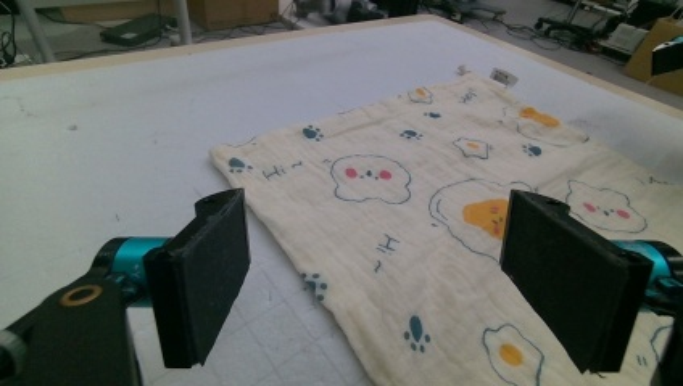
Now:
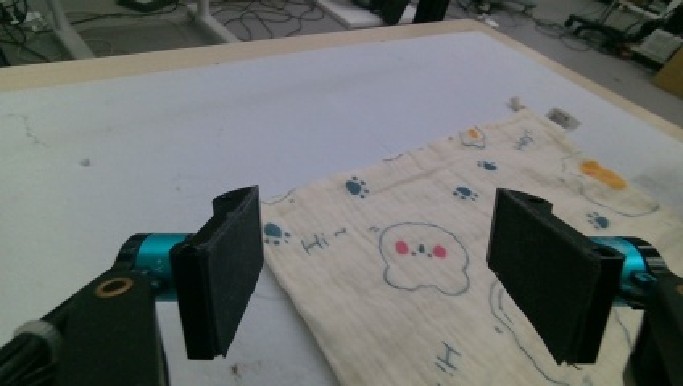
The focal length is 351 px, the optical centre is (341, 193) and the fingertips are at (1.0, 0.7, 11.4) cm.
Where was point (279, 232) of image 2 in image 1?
[242, 165]
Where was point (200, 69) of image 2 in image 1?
[174, 60]
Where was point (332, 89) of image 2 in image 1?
[294, 67]
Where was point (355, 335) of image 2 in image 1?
[307, 230]
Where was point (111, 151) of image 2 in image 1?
[95, 119]
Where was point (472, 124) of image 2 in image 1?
[420, 85]
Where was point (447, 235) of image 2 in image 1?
[392, 163]
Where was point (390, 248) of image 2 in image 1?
[341, 173]
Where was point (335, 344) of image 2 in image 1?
[289, 236]
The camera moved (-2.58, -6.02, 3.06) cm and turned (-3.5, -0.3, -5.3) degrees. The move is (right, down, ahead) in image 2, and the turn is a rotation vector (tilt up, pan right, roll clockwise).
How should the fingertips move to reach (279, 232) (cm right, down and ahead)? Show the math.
Same point in image 1: (242, 165)
Lens distortion: small
With the camera's turn undone = (242, 165) rotated by (3.5, 0.3, 5.3) degrees = (247, 134)
Parallax in y = 134 − 232 = -98 px
Pixels from centre = 134 − 193 = -59 px
Depth = (focal length × move down − pixels from centre × move ahead) ÷ parallax = (351 × (-6.02) − (-59) × 3.06) ÷ (-98) = (-2113.02 − (-180.54)) ÷ (-98) = -1932.48 ÷ (-98) = 19.7 cm
Right of the camera = (x − centre x) × depth ÷ focal length = (279 − 341) × 19.7 ÷ 351 = -3.5 cm
Down from the camera = (y − centre y) × depth ÷ focal length = (232 − 193) × 19.7 ÷ 351 = 2.2 cm
Offset = (right, down, depth) − fingertips = (-3.5, 2.2, 19.7) − (1.0, 0.7, 11.4) = (-4.5, 1.5, 8.3) cm
Would the fingertips close on that exact spot? no
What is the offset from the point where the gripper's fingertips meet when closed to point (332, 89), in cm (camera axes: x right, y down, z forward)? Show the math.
Same point in image 1: (294, 67)
Lens distortion: small
With the camera's turn undone = (294, 67) rotated by (3.5, 0.3, 5.3) degrees = (308, 38)
Parallax in y = 38 − 89 = -51 px
Pixels from centre = 38 − 193 = -155 px
Depth = (focal length × move down − pixels from centre × move ahead) ÷ parallax = (351 × (-6.02) − (-155) × 3.06) ÷ (-51) = (-2113.02 − (-474.3)) ÷ (-51) = -1638.72 ÷ (-51) = 32.1 cm
Right of the camera = (x − centre x) × depth ÷ focal length = (332 − 341) × 32.1 ÷ 351 = -0.8 cm
Down from the camera = (y − centre y) × depth ÷ focal length = (89 − 193) × 32.1 ÷ 351 = -9.5 cm
Offset = (right, down, depth) − fingertips = (-0.8, -9.5, 32.1) − (1.0, 0.7, 11.4) = (-1.8, -10.2, 20.7) cm
Would the fingertips close on that exact spot? no
